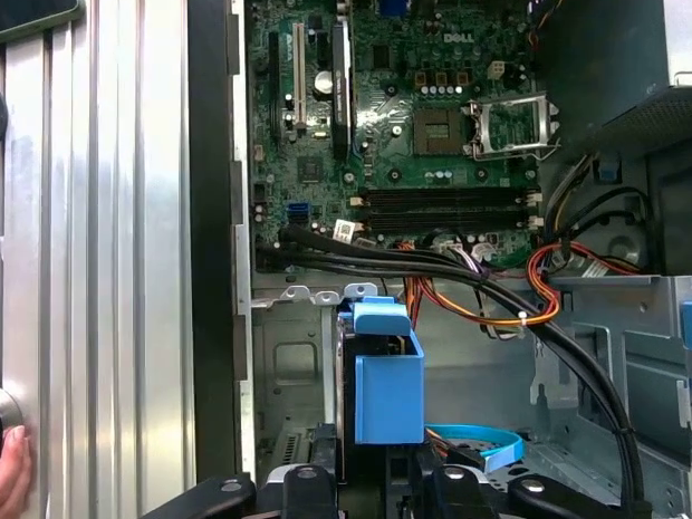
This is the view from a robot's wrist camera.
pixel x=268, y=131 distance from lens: 37.6 centimeters
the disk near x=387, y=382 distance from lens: 12.1 centimeters
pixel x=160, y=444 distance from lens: 37.1 centimeters
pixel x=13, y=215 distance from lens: 37.9 centimeters
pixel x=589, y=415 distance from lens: 31.9 centimeters
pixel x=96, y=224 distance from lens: 38.0 centimeters
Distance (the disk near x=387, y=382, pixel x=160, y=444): 32.6 centimeters
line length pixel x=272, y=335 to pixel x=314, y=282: 5.8 centimeters
